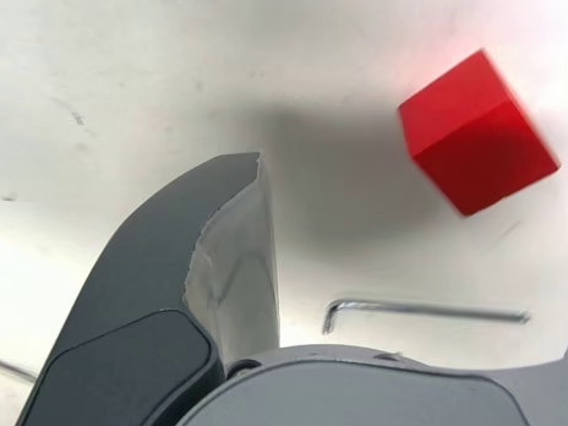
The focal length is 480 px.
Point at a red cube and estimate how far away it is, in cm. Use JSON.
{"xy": [470, 136], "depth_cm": 16.8}
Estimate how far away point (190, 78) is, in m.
0.207
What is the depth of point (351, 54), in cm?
19.3
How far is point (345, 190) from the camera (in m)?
0.239
